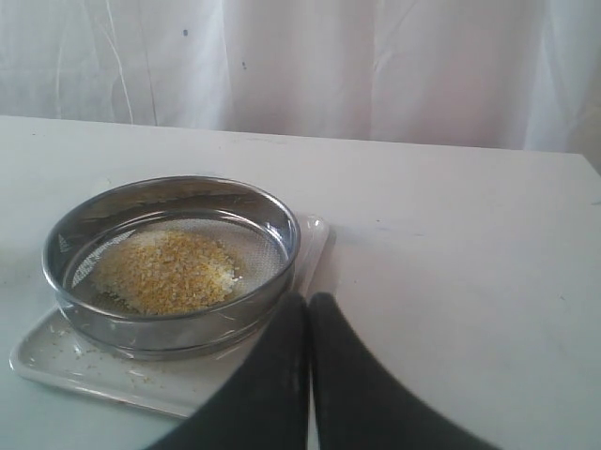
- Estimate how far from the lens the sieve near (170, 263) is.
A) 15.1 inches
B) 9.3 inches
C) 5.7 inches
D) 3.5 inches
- A) 15.1 inches
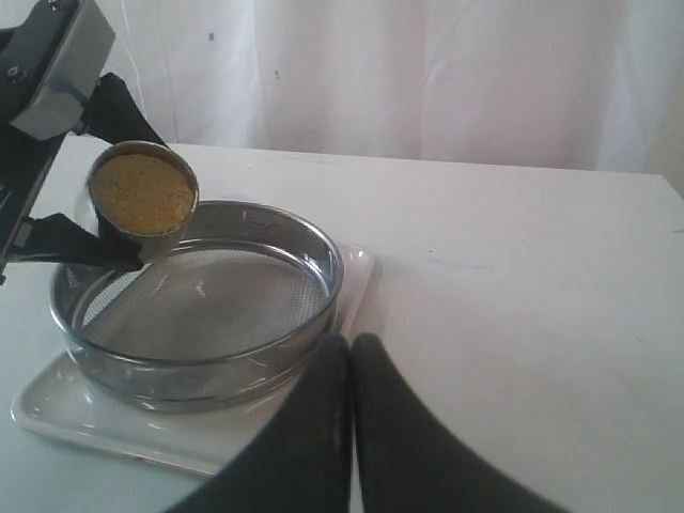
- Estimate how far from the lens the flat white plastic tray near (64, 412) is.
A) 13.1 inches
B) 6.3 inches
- A) 13.1 inches
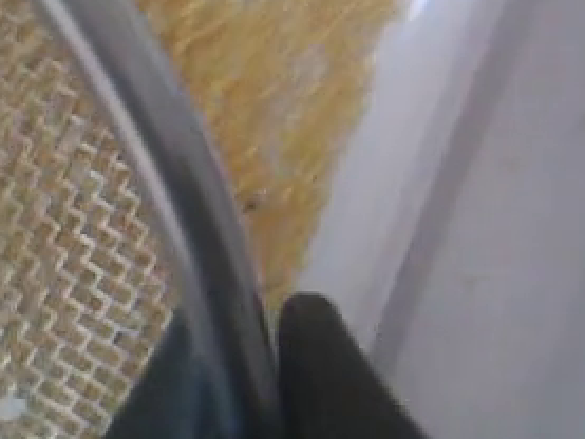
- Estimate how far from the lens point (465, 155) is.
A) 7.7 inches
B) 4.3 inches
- A) 7.7 inches
